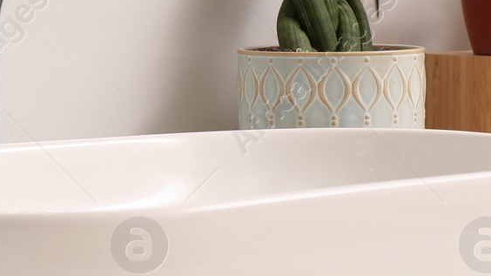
Query: Please estimate the real-world length of the patterned ceramic planter, taking its longest visible dimension. [cm]
Result: 13
